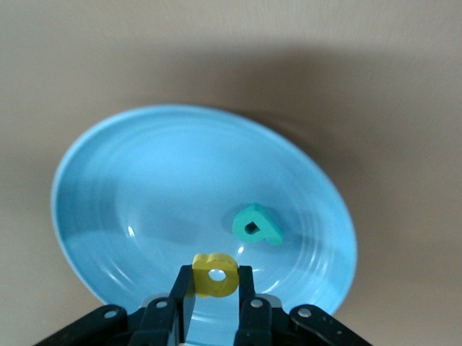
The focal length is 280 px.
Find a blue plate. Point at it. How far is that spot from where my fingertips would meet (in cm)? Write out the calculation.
Where the fingertips would meet: at (215, 281), depth ≈ 16.4 cm
Blue plate: at (151, 187), depth ≈ 19.0 cm
Forward = object depth − fingertip depth = 19.0 − 16.4 = 2.6 cm
Right of the fingertips ≈ -4.5 cm
Down from the fingertips ≈ -5.5 cm
Total distance = √(forward² + right² + down²) = √(2.6² + (-4.5)² + (-5.5)²) = 7.6 cm
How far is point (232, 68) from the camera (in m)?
0.153
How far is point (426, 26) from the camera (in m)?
0.132
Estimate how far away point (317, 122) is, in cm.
15.9
